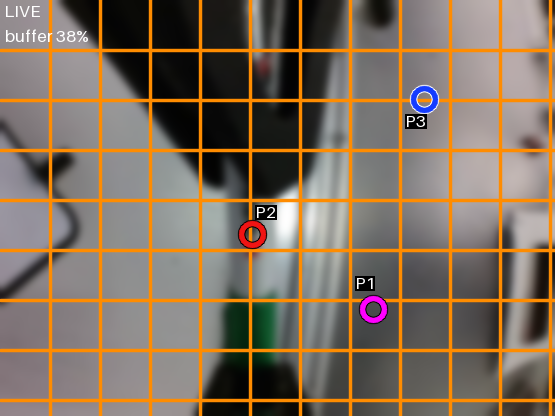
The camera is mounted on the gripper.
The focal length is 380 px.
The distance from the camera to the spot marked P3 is 40.0 cm.
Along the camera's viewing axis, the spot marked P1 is 35.7 cm out.
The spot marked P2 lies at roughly 7.6 cm from the camera.
